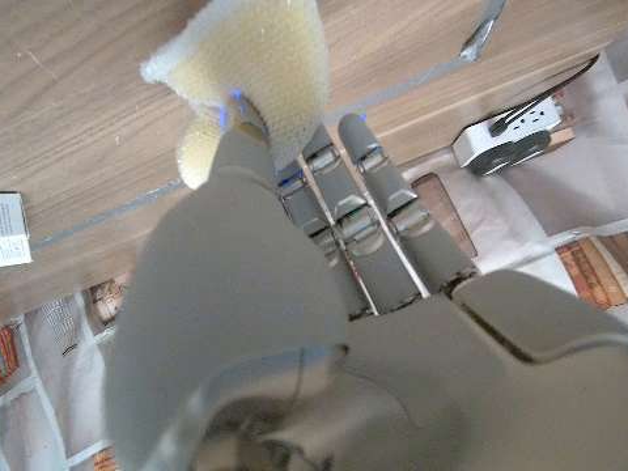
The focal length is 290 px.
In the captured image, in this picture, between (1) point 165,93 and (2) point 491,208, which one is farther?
(2) point 491,208

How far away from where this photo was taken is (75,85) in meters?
0.18

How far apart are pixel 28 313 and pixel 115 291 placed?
0.28m

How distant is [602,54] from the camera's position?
1.528ft

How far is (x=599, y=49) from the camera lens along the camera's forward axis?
375 mm

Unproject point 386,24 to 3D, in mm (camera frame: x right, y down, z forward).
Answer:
(53, -142, 216)

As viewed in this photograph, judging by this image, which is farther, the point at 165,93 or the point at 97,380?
the point at 97,380

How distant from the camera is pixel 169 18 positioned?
16.2cm

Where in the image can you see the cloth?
(249, 59)

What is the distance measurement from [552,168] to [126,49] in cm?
64.2

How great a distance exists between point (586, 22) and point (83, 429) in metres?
1.08

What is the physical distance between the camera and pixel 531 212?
487mm

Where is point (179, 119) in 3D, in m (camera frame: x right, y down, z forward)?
(-0.108, -0.086, 0.239)

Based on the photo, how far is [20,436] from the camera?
0.71 m

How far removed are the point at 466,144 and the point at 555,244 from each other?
0.21m

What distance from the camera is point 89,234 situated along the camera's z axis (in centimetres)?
38.9

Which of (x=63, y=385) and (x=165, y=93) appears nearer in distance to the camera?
(x=165, y=93)

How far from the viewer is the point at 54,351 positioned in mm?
700
